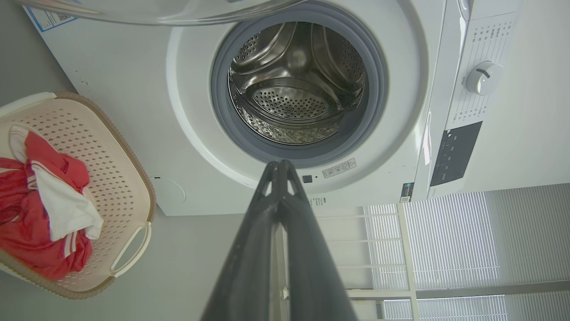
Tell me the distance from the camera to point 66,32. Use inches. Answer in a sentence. Point 66,32 sits about 15.0 inches away.
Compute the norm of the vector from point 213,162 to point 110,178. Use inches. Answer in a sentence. It comes to 8.7 inches.
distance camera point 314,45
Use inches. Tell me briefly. 27.7 inches, roughly.
